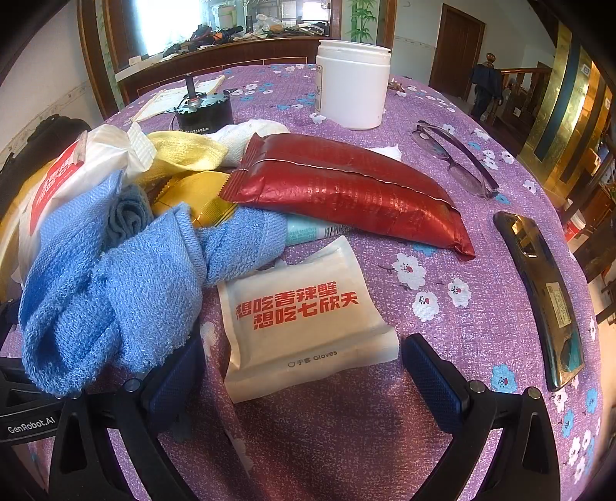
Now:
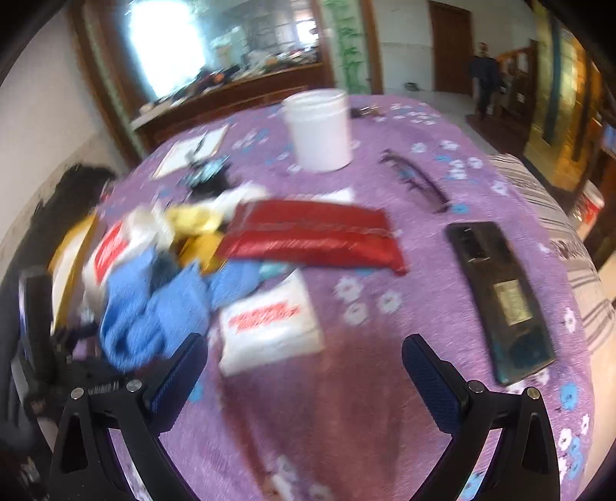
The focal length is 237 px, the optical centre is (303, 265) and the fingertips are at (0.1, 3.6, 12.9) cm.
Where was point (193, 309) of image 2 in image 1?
[175, 283]
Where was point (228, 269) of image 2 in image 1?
[239, 221]
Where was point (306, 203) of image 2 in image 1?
[351, 148]
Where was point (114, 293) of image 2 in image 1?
[44, 246]
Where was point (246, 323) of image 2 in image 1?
[270, 313]
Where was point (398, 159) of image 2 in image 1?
[433, 134]
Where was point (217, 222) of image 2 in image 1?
[216, 159]
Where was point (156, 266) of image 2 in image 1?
[119, 205]
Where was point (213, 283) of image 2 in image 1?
[212, 242]
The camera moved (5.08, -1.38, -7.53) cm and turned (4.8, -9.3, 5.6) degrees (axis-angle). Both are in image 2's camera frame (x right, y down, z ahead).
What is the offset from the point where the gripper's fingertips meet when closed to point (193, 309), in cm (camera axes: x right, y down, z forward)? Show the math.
Match in image 1: (175, 283)
Lens distortion: too large to triangulate
Depth ≈ 16.5 cm
Right of the camera ≈ -8.4 cm
Down from the camera ≈ 3.3 cm
Offset = (right, down, depth) - fingertips = (-8.4, 3.3, 16.5) - (0.1, 3.6, 12.9) = (-8.5, -0.3, 3.6) cm
Between the fingers? no
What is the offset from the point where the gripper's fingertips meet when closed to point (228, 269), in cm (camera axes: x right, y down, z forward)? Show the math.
Match in image 1: (239, 221)
Lens distortion: small
Corrected for the turn = (239, 221) rotated by (-4.8, 9.3, -5.6) degrees = (276, 247)
Shift in x = 276 - 228 = 48 px
Pixels from centre = 276 - 303 = -27 px
Depth = (focal length × move right - pixels from centre × move ahead) / shift = (237 × 5.08 - (-27) × (-7.53)) / 48 = (1203.96 - 203.31) / 48 = 1000.65 / 48 = 20.8 cm
Right of the camera ≈ -6.8 cm
Down from the camera ≈ 0.3 cm
Offset = (right, down, depth) - fingertips = (-6.8, 0.3, 20.8) - (0.1, 3.6, 12.9) = (-6.9, -3.3, 7.9) cm
Between the fingers? no
